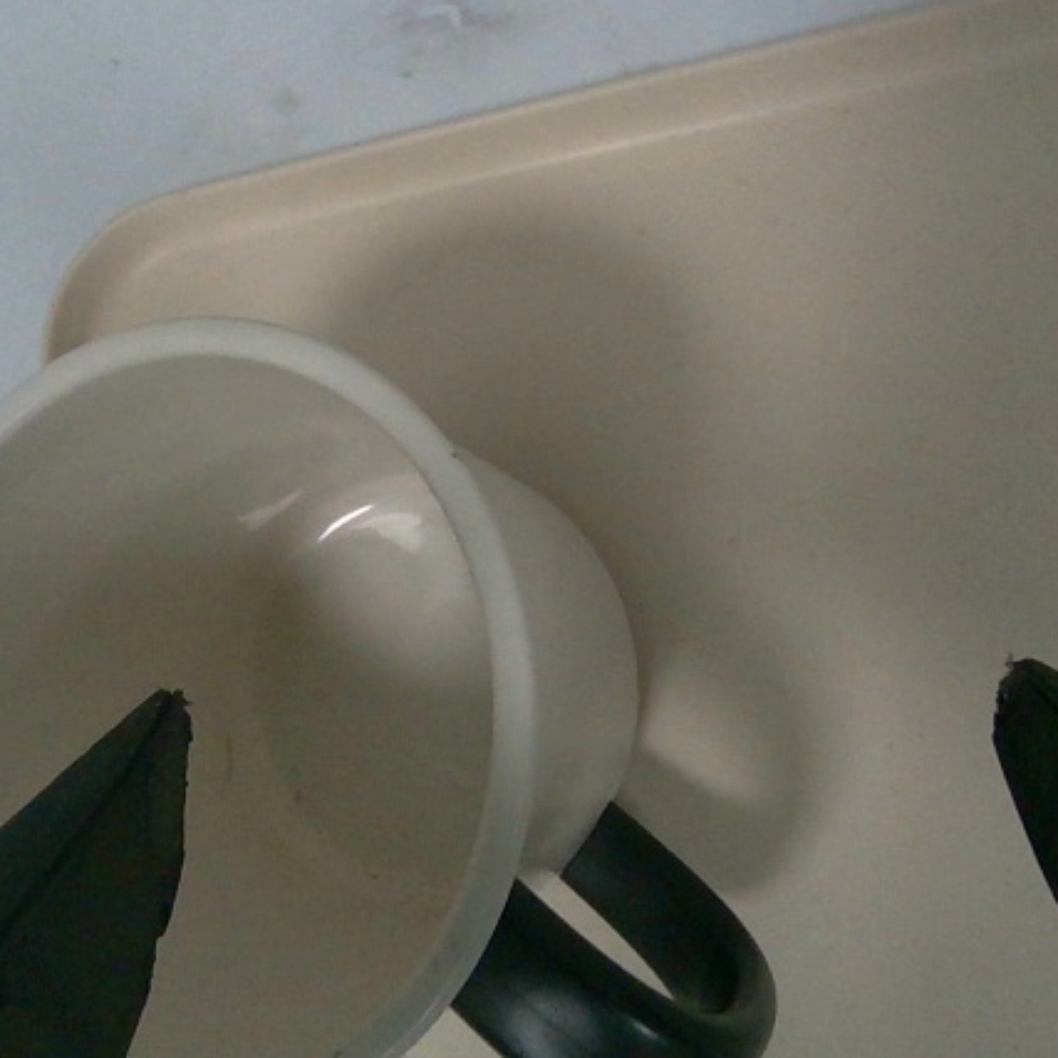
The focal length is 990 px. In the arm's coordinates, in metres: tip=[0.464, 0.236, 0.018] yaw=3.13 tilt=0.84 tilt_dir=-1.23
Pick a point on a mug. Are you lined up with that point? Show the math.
Mug: at (206, 511)
Going straight down, the gripper lands at: (547, 696)
Offset right in the picture ≈ -0.079 m
Offset up in the picture ≈ 0.035 m
Picture right, in the arm's axes = (cos(yaw), sin(yaw)) = (cos(3.13), sin(3.13)) = (-1.000, 0.012)
Picture up, in the arm's axes = (-sin(yaw), cos(yaw)) = (-0.012, -1.000)
Move = offset right × picture right + offset up × picture up = -0.079 × (-1.000, 0.012) + 0.035 × (-0.012, -1.000) = (0.079, -0.036) m
Target = tip + move = (0.464, 0.236) + (0.079, -0.036) = (0.543, 0.200) m
Length of the move = √(0.079² + (-0.036)²) = 0.087 m
Lined up (within 0.02 m)? 0.087 ≥ 0.02, so no
